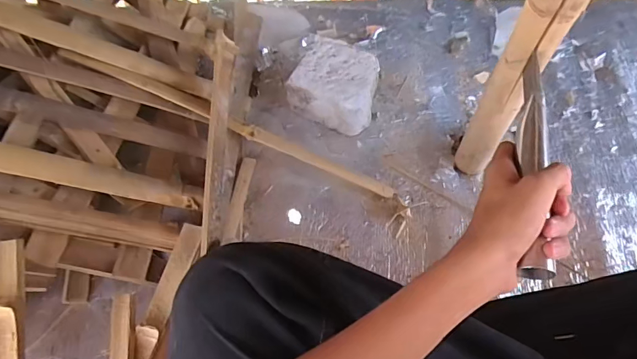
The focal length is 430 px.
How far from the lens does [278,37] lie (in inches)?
31.66

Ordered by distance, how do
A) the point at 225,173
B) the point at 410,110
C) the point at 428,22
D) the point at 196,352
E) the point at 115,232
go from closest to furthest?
the point at 196,352, the point at 115,232, the point at 225,173, the point at 410,110, the point at 428,22

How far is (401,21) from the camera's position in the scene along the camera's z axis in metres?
0.80

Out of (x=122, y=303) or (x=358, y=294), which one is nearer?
(x=358, y=294)

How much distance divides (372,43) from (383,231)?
362mm

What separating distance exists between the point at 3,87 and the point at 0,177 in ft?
0.39

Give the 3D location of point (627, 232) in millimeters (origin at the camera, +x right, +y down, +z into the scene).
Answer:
(430, 74, 572)

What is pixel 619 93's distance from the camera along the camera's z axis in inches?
26.85

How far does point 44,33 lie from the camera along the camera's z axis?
0.62 m

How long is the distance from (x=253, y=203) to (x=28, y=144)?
0.29 meters

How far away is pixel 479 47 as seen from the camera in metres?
0.76

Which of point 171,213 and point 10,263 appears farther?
point 171,213

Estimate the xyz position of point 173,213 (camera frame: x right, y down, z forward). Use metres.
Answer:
(-0.203, 0.047, 0.613)

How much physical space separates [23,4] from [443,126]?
2.126ft

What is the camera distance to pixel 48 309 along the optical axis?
581 millimetres

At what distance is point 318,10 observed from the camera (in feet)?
2.71

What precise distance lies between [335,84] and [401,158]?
15.3 cm

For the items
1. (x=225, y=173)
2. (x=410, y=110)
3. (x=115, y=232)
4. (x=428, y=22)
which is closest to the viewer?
(x=115, y=232)

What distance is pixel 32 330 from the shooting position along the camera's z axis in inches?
22.72

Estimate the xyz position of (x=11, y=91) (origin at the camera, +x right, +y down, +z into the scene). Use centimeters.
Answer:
(-39.5, -11.3, 57.2)

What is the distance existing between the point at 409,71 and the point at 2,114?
1.967 ft

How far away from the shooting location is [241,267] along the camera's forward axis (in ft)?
1.22

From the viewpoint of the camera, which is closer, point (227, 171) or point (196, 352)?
point (196, 352)
